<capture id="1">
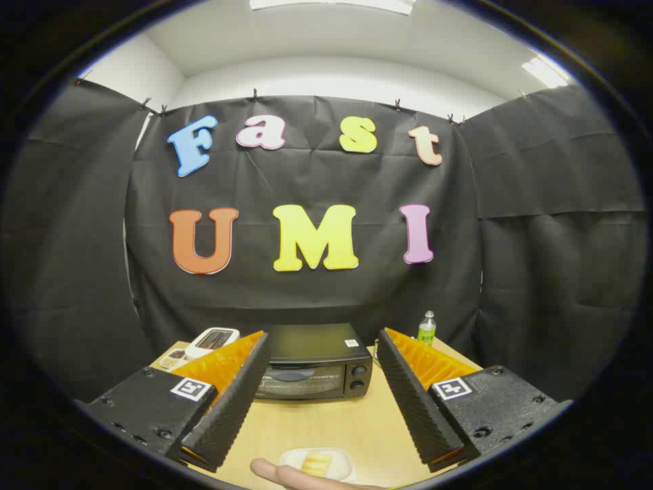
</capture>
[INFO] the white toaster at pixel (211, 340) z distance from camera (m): 0.531
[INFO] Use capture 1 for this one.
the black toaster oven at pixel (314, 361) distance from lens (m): 0.419
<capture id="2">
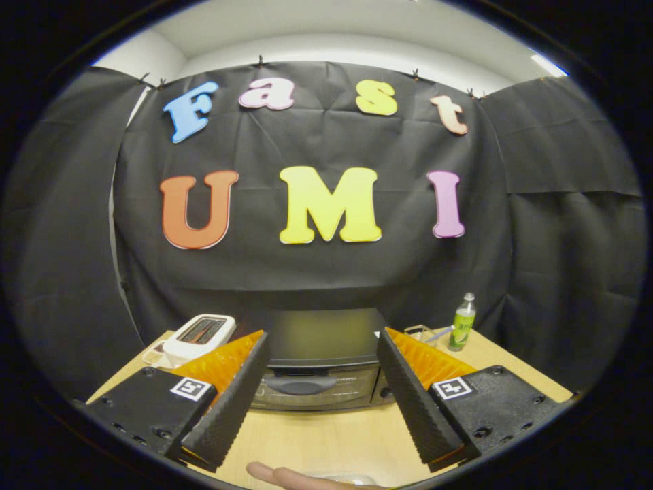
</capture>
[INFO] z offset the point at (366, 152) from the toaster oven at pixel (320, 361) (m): 0.468
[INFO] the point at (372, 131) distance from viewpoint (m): 0.766
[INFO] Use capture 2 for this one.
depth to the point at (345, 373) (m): 0.278
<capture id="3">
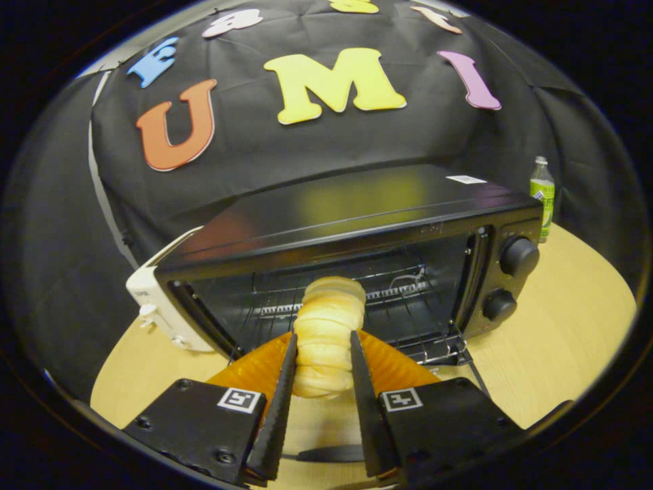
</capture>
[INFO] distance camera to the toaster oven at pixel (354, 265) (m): 0.353
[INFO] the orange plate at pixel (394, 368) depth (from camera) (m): 0.087
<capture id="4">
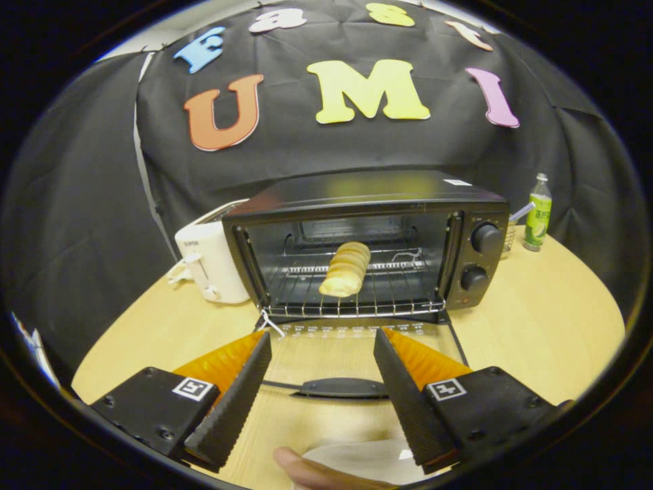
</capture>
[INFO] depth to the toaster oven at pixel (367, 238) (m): 0.440
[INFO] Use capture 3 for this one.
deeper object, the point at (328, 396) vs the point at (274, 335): point at (274, 335)
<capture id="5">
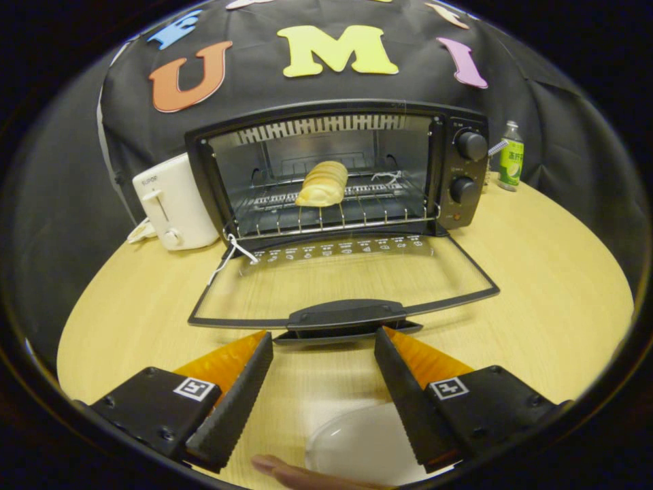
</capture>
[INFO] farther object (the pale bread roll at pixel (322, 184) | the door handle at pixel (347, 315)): pale bread roll
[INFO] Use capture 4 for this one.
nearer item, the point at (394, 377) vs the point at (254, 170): point at (394, 377)
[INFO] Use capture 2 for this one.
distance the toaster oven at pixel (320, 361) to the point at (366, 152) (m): 0.776
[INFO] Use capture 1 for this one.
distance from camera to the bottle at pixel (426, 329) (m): 0.624
